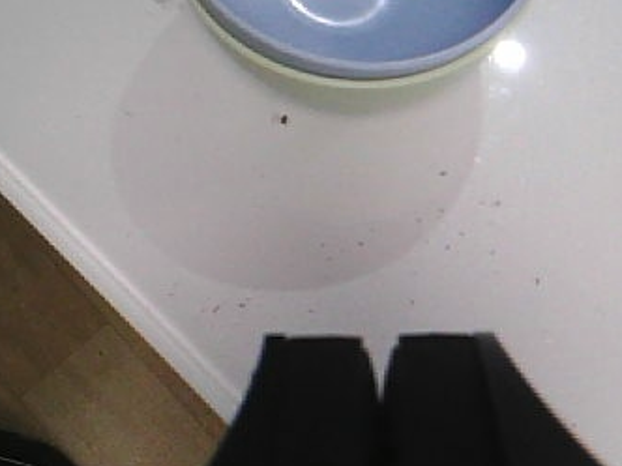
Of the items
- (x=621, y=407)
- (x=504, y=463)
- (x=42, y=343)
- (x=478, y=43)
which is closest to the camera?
(x=504, y=463)

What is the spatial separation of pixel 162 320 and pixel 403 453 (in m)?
0.24

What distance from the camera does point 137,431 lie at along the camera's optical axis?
3.421 ft

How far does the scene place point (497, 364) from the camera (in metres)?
0.10

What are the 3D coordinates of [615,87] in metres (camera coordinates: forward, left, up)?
(0.365, -0.123, 0.059)

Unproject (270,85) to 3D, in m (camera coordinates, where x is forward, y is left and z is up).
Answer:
(0.363, 0.016, 0.059)

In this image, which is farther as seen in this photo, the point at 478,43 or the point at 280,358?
the point at 478,43

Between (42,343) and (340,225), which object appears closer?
(340,225)

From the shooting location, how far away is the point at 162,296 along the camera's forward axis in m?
0.33

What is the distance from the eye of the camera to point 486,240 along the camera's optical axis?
13.44 inches

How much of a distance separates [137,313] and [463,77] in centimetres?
15.5

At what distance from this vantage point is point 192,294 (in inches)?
13.13

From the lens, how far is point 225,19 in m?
0.29

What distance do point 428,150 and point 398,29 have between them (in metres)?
0.05

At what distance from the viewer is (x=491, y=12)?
1.038 ft

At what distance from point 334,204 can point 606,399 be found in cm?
11.8

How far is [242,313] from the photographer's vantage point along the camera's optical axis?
331mm

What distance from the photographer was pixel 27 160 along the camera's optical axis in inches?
13.81

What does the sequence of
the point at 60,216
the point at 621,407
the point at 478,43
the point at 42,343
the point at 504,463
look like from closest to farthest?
1. the point at 504,463
2. the point at 478,43
3. the point at 621,407
4. the point at 60,216
5. the point at 42,343

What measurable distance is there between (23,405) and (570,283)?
84.1cm

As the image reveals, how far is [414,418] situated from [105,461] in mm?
986

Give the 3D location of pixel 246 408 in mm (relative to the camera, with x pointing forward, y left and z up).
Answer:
(100, 7, -19)

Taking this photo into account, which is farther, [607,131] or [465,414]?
[607,131]
